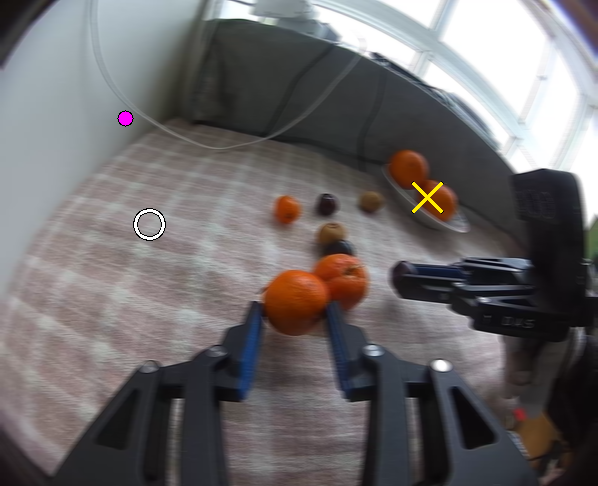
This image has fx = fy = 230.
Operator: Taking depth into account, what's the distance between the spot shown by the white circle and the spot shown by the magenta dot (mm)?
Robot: 172 mm
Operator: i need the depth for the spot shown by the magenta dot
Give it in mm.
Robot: 191 mm
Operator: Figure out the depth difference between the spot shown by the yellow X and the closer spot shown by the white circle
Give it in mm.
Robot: 149 mm
